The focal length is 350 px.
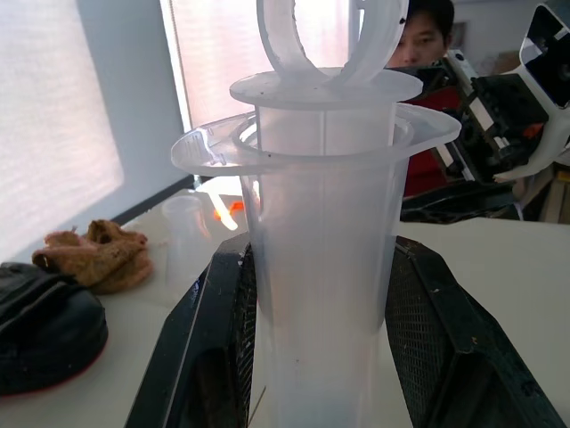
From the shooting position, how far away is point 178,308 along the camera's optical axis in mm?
67

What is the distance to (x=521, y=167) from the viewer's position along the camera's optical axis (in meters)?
0.198

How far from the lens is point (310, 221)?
7.4 cm

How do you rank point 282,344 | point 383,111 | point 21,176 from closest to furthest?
point 383,111, point 282,344, point 21,176

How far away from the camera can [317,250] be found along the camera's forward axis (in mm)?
77

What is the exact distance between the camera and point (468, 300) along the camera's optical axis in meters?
0.065

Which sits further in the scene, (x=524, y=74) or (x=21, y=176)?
(x=21, y=176)

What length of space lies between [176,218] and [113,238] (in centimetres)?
17.5

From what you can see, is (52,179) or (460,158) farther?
(52,179)

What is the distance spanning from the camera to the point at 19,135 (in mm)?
706

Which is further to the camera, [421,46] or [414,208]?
[421,46]

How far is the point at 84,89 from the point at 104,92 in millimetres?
49

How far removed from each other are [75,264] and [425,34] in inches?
36.50

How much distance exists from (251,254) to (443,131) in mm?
53

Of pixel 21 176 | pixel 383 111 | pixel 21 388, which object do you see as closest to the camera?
pixel 383 111

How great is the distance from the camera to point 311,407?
102mm

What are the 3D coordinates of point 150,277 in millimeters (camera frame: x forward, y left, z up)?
(534, 202, -95)

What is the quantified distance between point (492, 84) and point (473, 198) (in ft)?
0.226

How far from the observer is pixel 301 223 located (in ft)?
0.246

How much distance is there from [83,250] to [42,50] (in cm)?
50.7

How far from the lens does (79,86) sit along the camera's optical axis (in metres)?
0.787

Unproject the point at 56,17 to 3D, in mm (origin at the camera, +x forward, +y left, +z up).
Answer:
(721, 470, 408)

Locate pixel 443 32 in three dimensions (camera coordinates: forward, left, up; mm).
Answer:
(901, -408, 471)
